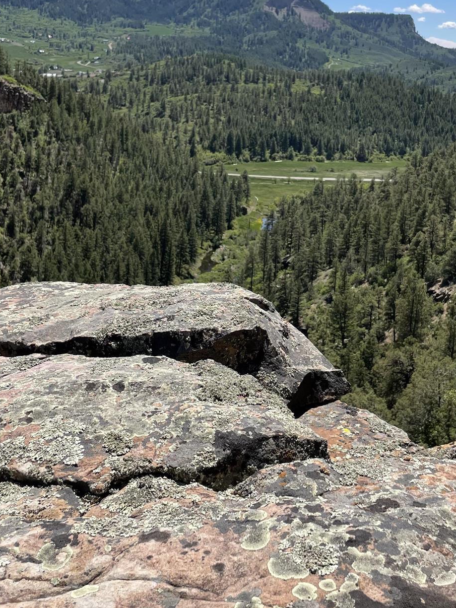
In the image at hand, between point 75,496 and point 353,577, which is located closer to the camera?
point 353,577

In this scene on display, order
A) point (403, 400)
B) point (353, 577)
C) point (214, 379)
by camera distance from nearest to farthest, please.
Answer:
point (353, 577)
point (214, 379)
point (403, 400)

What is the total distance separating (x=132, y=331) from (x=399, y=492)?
16.6ft

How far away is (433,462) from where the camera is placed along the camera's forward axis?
25.9 ft

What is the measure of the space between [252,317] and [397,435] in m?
3.18

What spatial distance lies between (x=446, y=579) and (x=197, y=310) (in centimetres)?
595

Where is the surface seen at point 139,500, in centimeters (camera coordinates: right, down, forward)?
(-94, 209, 671)

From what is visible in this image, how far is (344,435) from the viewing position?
9.56 meters

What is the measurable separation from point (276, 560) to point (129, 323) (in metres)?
5.29

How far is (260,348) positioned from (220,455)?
322cm

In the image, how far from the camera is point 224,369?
370 inches

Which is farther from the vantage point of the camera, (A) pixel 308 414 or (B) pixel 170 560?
(A) pixel 308 414

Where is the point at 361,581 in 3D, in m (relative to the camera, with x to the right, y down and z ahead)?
(1.23, 2.48, 5.54)

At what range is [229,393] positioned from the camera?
8.76 m

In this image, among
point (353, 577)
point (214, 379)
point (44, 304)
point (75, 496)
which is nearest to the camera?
point (353, 577)

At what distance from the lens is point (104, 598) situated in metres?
5.36

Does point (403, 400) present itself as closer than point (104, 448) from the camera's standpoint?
No

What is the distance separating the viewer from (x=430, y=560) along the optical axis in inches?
228

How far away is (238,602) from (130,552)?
1191 mm

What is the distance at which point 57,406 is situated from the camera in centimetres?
798

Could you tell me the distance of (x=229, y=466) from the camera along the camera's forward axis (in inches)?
287

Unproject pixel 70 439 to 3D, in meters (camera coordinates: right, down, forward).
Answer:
(-1.88, 1.59, 7.41)

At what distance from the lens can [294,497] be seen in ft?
22.1
